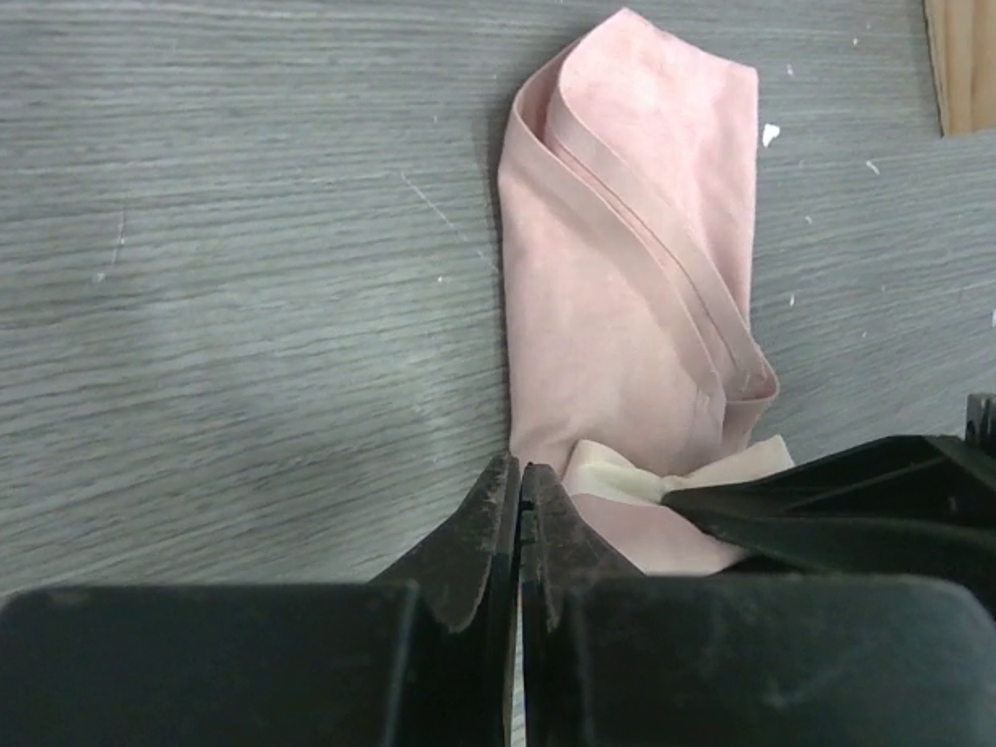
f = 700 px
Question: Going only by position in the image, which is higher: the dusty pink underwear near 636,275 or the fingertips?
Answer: the dusty pink underwear near 636,275

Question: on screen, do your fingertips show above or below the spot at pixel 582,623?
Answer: above

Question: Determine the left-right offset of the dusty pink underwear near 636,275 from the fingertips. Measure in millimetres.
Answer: right: 36 millimetres

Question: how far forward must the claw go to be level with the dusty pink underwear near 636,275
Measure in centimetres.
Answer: 8.5 centimetres

